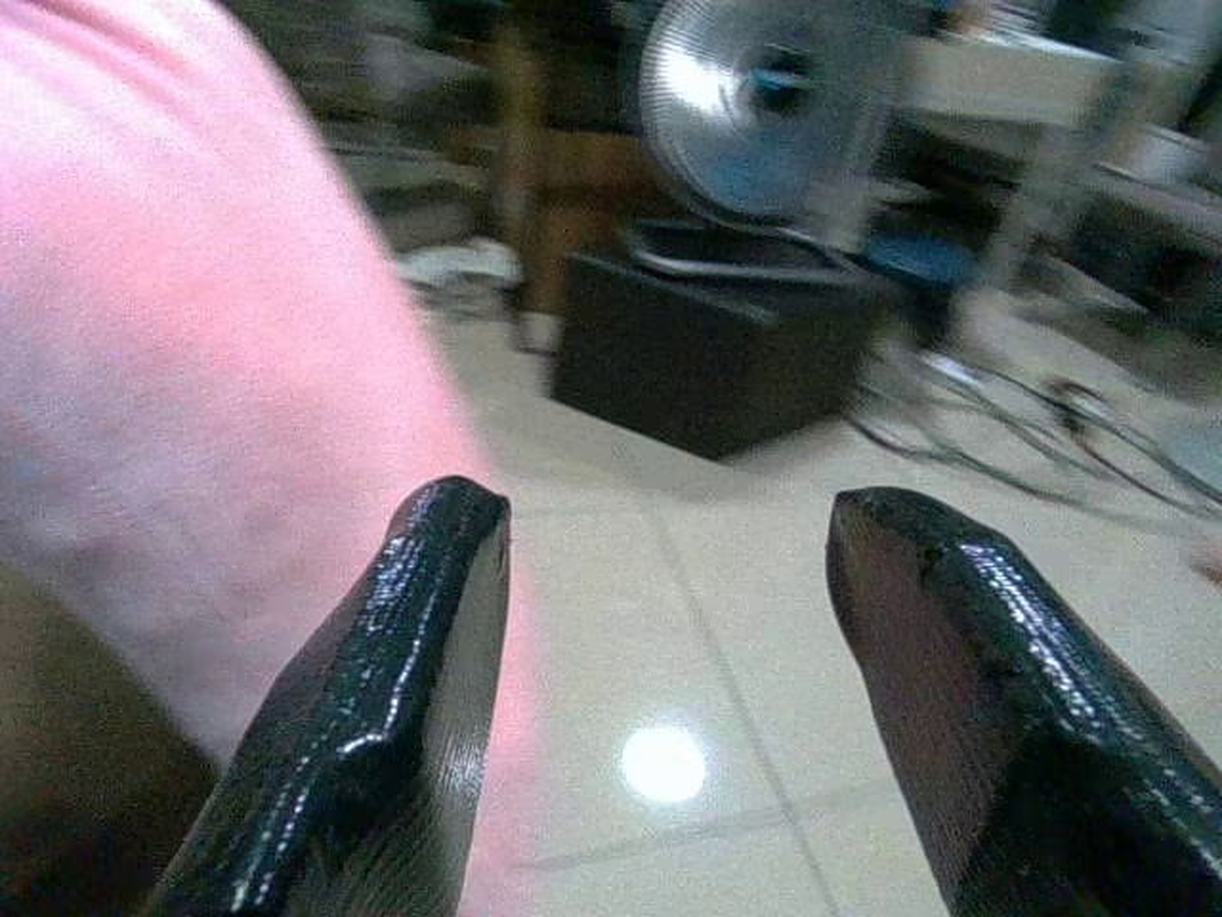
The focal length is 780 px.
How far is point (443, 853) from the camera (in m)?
0.067
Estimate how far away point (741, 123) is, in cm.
112.4
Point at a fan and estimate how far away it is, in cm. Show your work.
Pixel: (757, 104)
Edges: (641, 131), (879, 142)
Size in the image = √((879 − 641)² + (142 − 131)²) = 238 px
Real size ≈ 35.9 cm
Depth = focal length × real size / size in the image = 780 × 35.9 / 238 = 117.7 cm
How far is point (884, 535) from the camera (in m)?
0.085
